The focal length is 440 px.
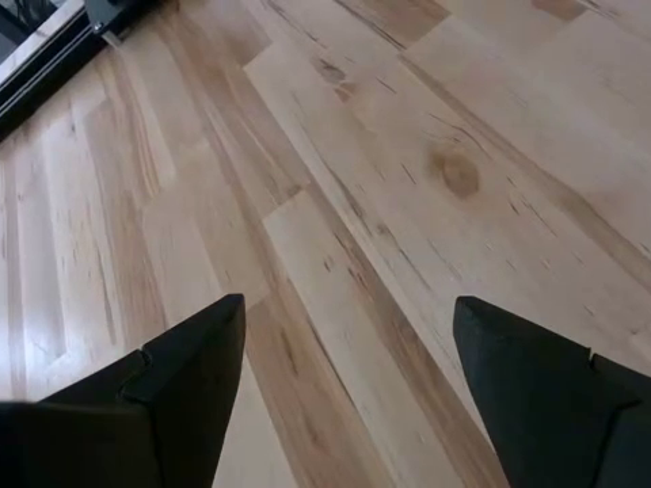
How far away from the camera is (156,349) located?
2.93 inches

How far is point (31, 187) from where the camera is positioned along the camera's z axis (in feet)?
1.415

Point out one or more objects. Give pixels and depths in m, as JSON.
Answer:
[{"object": "bench", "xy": [421, 161], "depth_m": 0.251}]

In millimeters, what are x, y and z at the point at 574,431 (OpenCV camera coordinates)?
(38, 29, 67)

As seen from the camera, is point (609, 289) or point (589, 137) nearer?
point (609, 289)

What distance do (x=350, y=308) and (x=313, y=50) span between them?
204 mm

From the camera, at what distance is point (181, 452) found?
0.068 m

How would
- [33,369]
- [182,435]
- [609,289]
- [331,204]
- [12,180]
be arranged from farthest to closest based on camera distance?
[12,180] → [33,369] → [331,204] → [609,289] → [182,435]

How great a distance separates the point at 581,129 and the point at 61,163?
1.443 feet

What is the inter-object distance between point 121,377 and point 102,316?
0.929 ft

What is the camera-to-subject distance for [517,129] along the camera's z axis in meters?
0.234

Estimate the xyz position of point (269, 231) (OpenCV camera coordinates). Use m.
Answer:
(-0.036, -0.008, 0.278)

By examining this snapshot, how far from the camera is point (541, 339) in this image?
8.1 centimetres

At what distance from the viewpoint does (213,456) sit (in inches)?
3.33

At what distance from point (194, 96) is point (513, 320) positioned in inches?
13.70

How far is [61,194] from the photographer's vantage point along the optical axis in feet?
1.321

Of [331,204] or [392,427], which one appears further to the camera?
[331,204]

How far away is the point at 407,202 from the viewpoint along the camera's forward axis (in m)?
0.244
